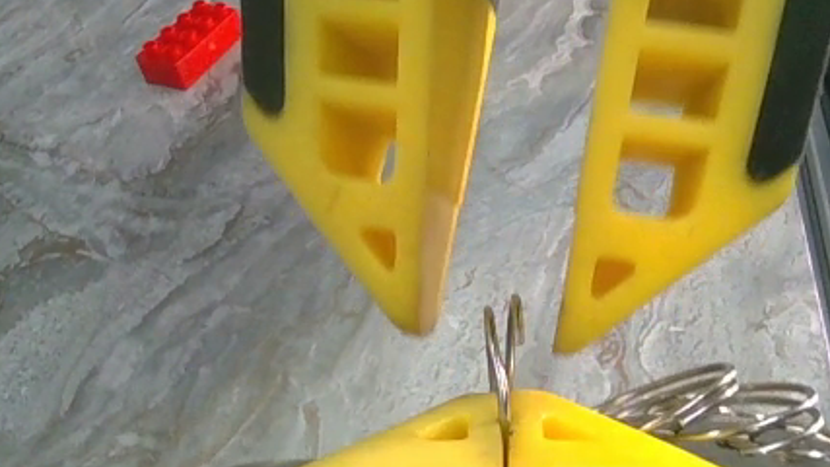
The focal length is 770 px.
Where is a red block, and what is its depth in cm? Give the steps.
Position in the image: (189, 47)
Opposite edges: (173, 25), (210, 67)
Apparent size = sqrt((210 - 173)^2 + (67 - 25)^2) = 56 px
Physical size: about 3.5 cm
Depth = focal length * physical size / apparent size = 770 * 3.5 / 56 = 48.1 cm
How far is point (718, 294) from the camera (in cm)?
32.2
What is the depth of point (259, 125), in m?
0.100
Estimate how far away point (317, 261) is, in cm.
35.1
